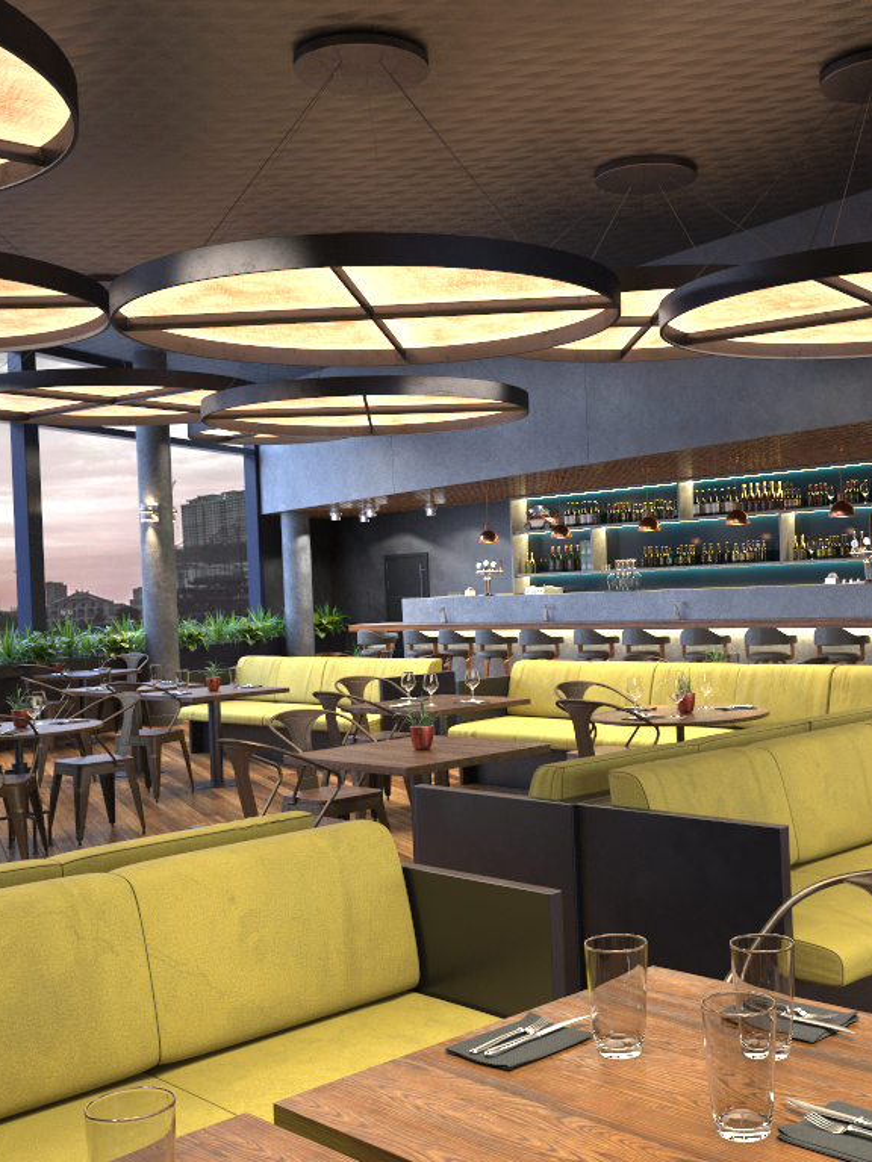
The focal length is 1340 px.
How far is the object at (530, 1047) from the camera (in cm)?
224.3
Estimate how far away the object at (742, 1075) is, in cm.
183.7
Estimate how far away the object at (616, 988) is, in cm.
216.8
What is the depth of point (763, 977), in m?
2.082
